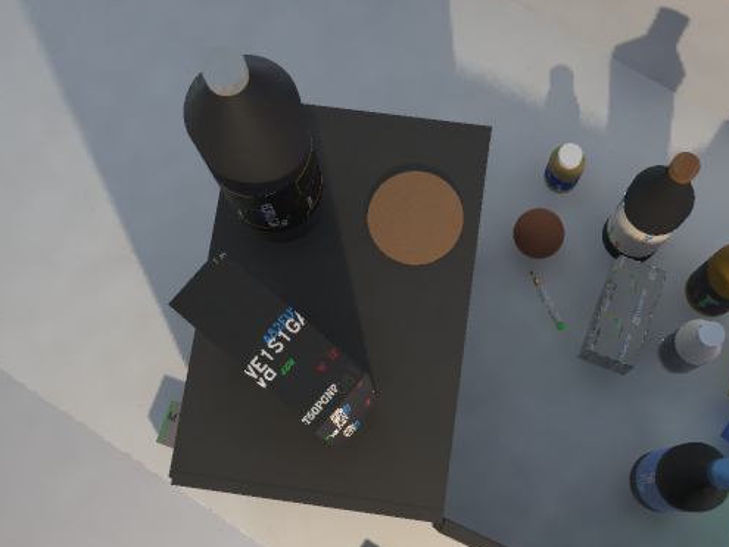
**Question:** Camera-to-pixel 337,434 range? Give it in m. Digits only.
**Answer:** 0.88

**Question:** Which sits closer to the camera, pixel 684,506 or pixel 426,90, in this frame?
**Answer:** pixel 684,506

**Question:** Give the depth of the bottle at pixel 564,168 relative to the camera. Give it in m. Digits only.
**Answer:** 1.36

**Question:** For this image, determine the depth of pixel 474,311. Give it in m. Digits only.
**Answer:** 1.41

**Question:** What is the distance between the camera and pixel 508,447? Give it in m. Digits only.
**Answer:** 1.37

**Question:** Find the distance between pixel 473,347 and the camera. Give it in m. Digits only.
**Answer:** 1.40

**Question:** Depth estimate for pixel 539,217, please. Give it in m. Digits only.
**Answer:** 1.36

